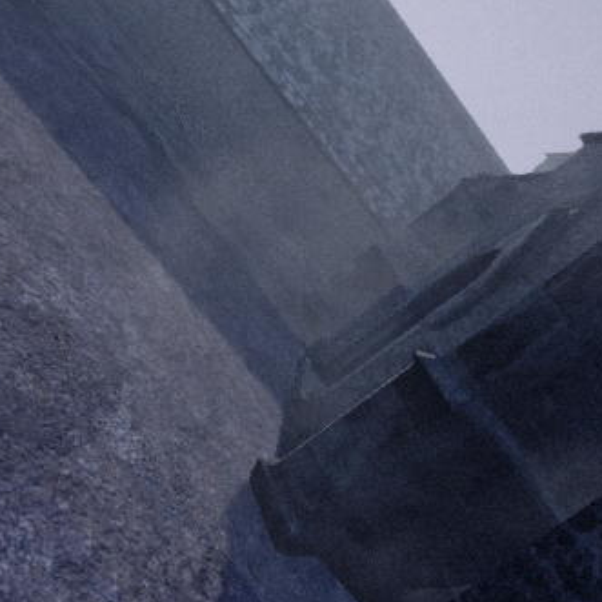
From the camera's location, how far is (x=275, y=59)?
20050 millimetres

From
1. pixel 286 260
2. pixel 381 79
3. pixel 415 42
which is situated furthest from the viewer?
pixel 415 42

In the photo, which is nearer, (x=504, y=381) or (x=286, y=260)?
(x=504, y=381)

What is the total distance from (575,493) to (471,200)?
748 cm

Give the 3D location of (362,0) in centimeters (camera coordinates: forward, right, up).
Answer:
(2389, 270, 1291)

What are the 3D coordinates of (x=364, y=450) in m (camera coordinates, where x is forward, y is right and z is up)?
(5.97, 0.67, -1.48)

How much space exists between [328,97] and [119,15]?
300 inches

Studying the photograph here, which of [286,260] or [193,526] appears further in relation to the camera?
[286,260]

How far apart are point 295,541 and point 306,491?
1.55 feet

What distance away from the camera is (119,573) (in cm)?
427

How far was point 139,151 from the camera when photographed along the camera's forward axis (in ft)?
37.3

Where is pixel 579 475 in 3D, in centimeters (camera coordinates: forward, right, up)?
(695, 339, -209)

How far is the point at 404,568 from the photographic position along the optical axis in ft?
23.0

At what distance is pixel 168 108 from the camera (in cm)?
1651

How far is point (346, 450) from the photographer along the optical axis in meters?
6.07

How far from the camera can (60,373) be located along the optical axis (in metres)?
5.11

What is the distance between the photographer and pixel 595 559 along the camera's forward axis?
4.48 meters

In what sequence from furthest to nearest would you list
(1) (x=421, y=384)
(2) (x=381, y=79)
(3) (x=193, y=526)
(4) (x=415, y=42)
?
(4) (x=415, y=42), (2) (x=381, y=79), (1) (x=421, y=384), (3) (x=193, y=526)

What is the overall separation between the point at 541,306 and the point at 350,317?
281 inches

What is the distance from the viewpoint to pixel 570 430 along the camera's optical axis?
678cm

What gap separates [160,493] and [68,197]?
403cm

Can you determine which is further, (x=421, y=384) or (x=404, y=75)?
(x=404, y=75)

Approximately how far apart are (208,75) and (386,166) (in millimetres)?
7180
